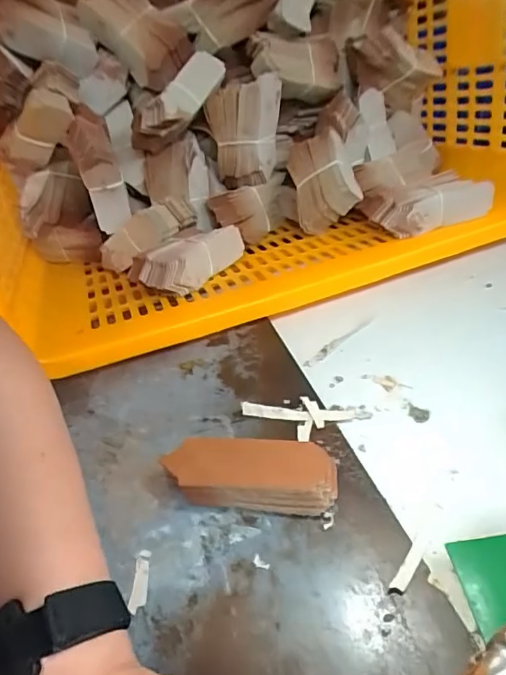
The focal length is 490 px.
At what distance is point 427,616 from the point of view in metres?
0.293

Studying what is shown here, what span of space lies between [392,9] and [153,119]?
363 millimetres

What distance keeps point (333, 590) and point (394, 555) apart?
0.153ft

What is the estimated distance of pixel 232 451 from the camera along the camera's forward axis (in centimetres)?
35.0

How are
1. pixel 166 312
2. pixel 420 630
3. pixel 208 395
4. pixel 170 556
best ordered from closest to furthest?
pixel 420 630, pixel 170 556, pixel 208 395, pixel 166 312

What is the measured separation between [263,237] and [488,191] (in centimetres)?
25.5

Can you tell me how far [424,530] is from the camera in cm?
33.1

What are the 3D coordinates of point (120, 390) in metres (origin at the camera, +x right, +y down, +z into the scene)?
(-0.119, 0.048, 0.446)

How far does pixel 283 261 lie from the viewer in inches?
21.56

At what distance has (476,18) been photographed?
579 mm

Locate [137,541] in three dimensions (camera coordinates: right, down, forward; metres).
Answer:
(-0.080, 0.141, 0.341)

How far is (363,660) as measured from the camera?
28.1cm

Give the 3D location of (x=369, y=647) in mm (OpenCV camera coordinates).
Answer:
(67, 179, 284)

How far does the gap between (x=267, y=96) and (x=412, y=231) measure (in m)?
0.234

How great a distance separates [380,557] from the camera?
32.0 cm

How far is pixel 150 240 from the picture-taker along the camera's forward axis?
0.560m

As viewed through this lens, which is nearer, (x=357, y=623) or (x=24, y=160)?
(x=357, y=623)

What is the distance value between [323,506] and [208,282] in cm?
27.0

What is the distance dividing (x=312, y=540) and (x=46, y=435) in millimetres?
185

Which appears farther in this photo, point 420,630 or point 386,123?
point 386,123

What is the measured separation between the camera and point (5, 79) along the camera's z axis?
1.592 ft

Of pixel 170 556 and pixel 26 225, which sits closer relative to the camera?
pixel 170 556

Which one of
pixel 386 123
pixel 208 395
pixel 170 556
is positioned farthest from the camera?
pixel 386 123
